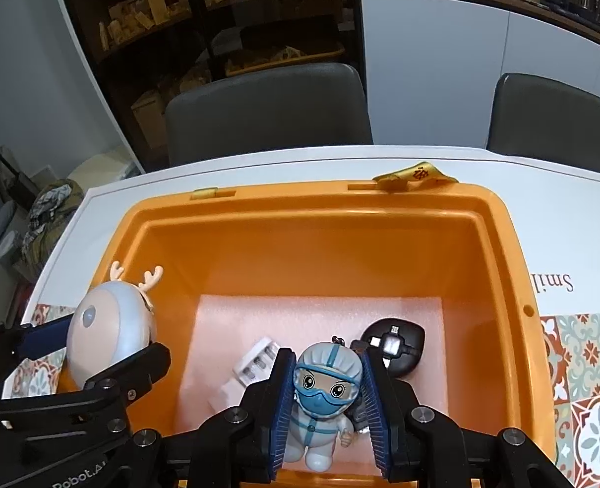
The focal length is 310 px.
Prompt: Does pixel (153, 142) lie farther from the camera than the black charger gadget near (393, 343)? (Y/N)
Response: Y

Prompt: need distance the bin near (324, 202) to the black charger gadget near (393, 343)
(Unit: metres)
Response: 0.127 metres

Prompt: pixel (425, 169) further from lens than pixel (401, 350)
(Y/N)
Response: N

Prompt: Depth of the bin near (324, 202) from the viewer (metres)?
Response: 0.206 metres

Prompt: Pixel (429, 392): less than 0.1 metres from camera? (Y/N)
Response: N

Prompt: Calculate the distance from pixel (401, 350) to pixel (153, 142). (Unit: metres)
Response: 1.194 metres

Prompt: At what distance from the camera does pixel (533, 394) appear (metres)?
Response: 0.099 metres

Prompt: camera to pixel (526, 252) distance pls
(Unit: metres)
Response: 0.303 metres

